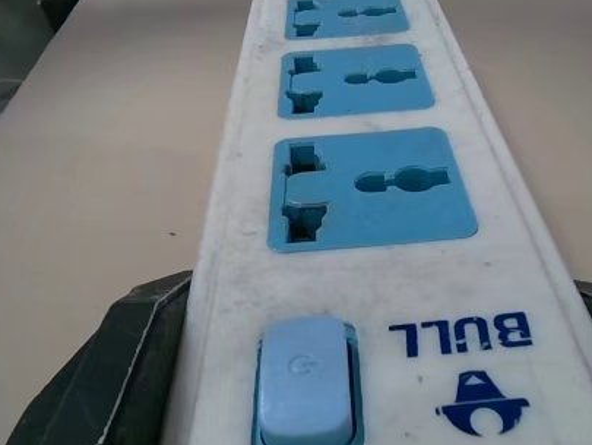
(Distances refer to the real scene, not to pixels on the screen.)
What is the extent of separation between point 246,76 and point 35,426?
94 mm

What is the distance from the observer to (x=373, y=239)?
0.087 m

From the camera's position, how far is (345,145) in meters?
0.109

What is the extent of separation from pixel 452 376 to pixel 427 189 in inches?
1.67

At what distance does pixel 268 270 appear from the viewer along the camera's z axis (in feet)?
0.279

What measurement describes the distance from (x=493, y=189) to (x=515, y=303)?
0.088 ft

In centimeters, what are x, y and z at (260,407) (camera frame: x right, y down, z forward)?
(-0.4, 2.1, 6.5)

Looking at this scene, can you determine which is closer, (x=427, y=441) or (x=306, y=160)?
(x=427, y=441)

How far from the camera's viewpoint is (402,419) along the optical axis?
0.066 metres

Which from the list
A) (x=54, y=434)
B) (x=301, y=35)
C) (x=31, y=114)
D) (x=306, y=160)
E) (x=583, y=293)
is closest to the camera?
(x=54, y=434)

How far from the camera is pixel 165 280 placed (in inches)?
3.73

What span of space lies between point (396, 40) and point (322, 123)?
0.041 metres

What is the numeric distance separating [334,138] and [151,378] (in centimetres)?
5.9

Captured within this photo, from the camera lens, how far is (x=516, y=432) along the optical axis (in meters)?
0.063

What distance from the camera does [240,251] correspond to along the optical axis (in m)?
0.090

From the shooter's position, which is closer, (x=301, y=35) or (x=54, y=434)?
(x=54, y=434)

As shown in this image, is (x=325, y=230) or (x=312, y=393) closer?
(x=312, y=393)

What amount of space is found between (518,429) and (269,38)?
0.116 metres

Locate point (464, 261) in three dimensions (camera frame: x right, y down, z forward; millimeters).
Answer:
(24, 6, 82)

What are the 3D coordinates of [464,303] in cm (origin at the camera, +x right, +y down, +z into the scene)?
(2.2, 1.1, 7.5)

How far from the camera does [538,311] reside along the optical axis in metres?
0.073

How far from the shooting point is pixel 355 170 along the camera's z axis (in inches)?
4.02

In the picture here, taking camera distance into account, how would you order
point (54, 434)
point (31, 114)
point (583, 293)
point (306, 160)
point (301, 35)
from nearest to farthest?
point (54, 434), point (583, 293), point (306, 160), point (301, 35), point (31, 114)
